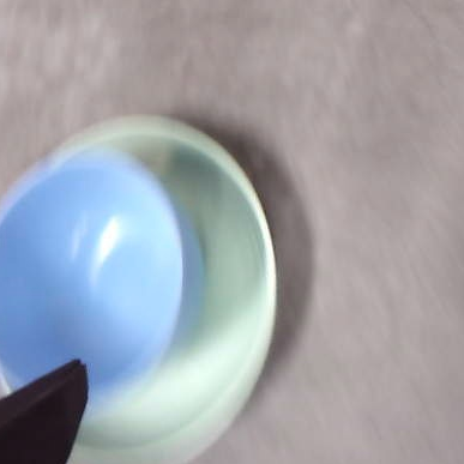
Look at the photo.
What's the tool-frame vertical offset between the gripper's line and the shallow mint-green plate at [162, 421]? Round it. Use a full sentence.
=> In the eye-in-hand camera, the up/down gap between the gripper's aim and the shallow mint-green plate at [162, 421] is 13 cm down.
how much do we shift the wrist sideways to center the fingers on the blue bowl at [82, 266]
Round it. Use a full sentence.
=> Measured sideways from the fingers, the position of the blue bowl at [82, 266] is 12 cm to the left.
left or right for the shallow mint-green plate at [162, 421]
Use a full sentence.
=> Relative to my fingers, the shallow mint-green plate at [162, 421] is on my left.
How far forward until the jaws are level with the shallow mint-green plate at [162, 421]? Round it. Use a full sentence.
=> Projected onto the approach axis, the distance from the fingertips to the shallow mint-green plate at [162, 421] comes to 14 cm.
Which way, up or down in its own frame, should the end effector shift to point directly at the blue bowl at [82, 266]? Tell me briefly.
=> The gripper should go down.
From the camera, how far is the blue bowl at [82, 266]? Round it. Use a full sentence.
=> Measured from the camera, the blue bowl at [82, 266] is 33 cm away.
